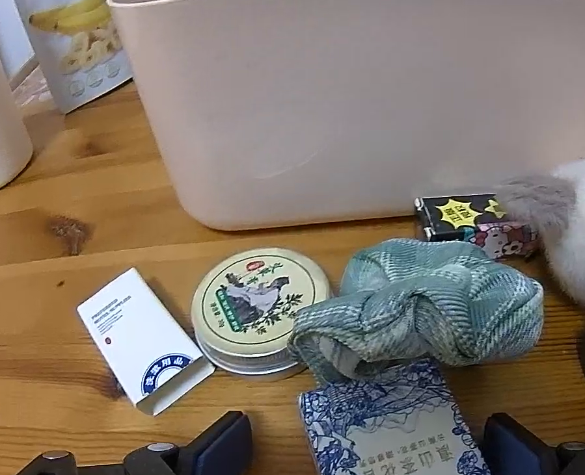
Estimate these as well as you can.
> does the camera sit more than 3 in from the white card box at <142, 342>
yes
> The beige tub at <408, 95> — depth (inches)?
6.6 in
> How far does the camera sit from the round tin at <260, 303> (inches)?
6.8 in
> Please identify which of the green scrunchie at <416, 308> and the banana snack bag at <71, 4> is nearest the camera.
the green scrunchie
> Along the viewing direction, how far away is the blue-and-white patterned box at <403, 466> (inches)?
4.8 in
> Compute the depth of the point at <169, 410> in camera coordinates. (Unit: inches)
6.6 in
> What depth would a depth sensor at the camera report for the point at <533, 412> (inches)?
5.8 in
